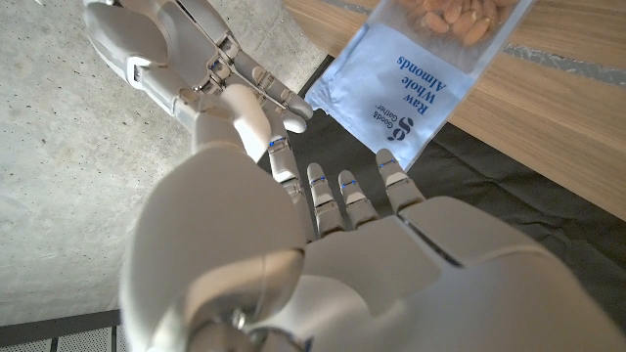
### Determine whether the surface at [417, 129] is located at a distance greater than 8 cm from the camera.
Yes.

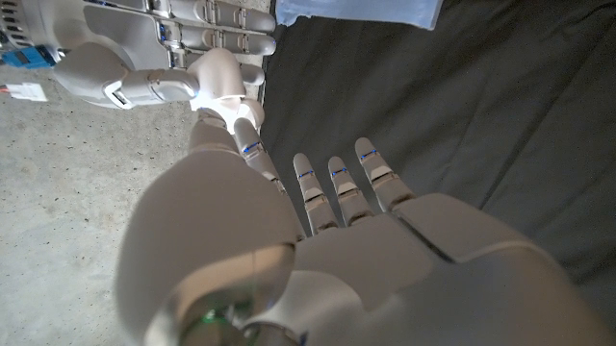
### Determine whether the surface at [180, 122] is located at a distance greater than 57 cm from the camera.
Yes.

